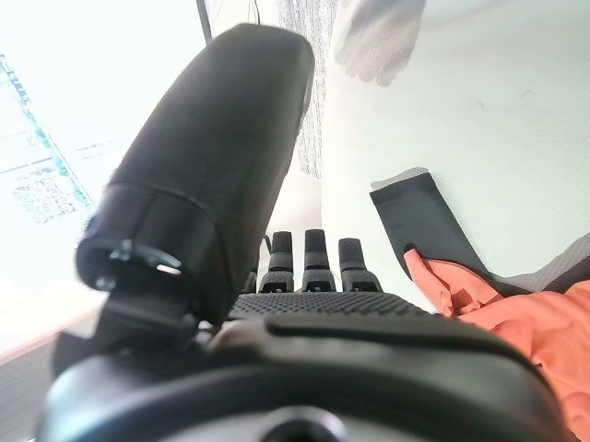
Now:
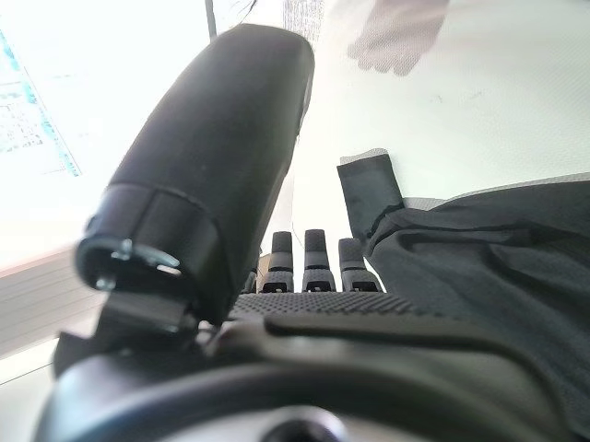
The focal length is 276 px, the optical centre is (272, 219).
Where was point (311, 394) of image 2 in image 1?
on the gripper
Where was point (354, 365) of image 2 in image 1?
on the gripper
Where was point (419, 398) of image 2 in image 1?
on the gripper
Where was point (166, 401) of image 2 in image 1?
on the gripper
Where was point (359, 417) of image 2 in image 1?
on the gripper
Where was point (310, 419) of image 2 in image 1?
moved
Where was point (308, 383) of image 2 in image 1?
on the gripper
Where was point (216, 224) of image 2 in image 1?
on the gripper
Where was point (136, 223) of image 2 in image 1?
on the gripper
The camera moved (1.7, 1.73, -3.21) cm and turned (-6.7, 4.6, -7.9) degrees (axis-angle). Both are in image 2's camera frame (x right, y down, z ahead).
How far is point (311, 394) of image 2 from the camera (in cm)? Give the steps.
Same point in image 1: it moves with the camera, so can't triangulate
Depth by eye ≈ 4.3 cm
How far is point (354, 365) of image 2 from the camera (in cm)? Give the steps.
Same point in image 1: it moves with the camera, so can't triangulate
Depth by eye ≈ 4.6 cm
